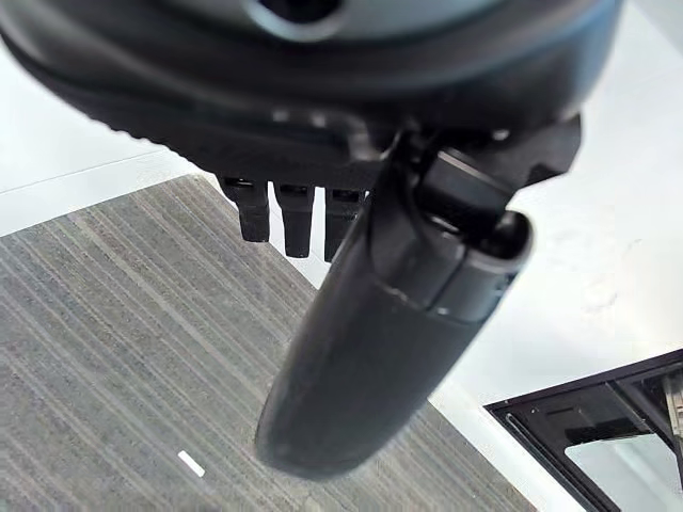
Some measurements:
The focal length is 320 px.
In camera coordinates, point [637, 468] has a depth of 0.690 meters.
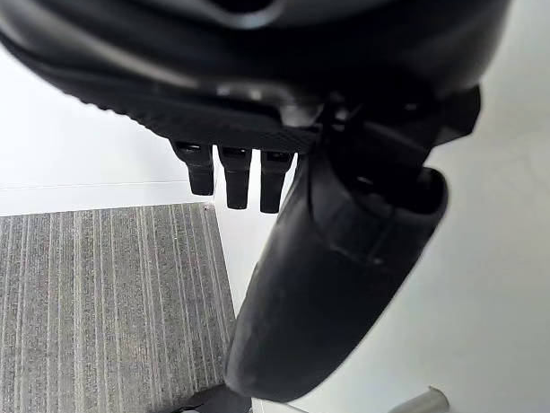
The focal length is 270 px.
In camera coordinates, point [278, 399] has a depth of 0.089 meters.
